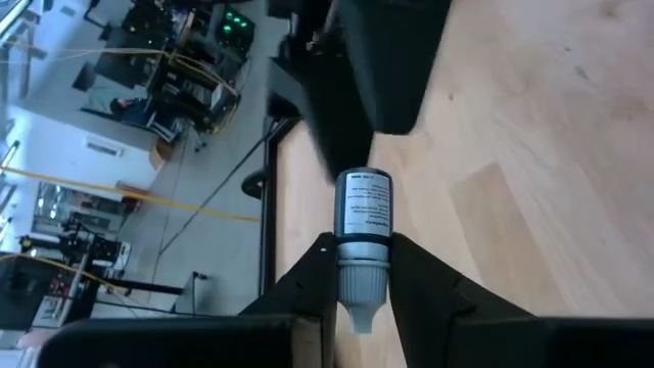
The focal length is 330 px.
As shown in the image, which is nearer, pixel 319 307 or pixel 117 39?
pixel 319 307

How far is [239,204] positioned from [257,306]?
9.821 feet

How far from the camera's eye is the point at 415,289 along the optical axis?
0.075 m

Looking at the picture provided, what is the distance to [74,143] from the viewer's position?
453.1 cm

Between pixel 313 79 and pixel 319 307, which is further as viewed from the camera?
pixel 313 79

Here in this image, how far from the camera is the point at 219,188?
11.677 feet

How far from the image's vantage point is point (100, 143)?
15.257 ft

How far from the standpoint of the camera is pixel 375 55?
0.091m

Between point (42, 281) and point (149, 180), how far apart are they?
9.167ft

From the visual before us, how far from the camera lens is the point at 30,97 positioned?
421.2 centimetres

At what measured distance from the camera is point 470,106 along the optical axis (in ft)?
1.022

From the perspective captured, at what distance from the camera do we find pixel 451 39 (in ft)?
1.185

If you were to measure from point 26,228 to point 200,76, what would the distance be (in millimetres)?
2799

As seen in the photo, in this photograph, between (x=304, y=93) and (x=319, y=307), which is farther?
(x=304, y=93)

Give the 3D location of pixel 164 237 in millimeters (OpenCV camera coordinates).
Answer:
(-2084, 629, 4142)

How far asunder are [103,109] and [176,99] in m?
0.976

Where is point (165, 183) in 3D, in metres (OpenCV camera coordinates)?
(-2.482, -0.062, 4.969)

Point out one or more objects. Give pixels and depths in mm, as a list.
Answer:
- small bottle (364,209): 97 mm
